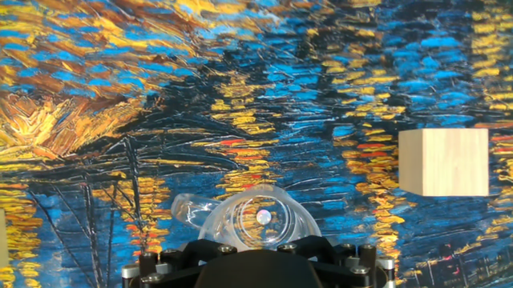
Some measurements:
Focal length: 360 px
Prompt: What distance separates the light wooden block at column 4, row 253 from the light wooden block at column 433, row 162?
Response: 17.4 inches

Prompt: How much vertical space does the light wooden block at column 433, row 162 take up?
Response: 2.3 inches

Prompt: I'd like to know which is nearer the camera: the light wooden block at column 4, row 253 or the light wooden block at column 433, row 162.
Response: the light wooden block at column 433, row 162

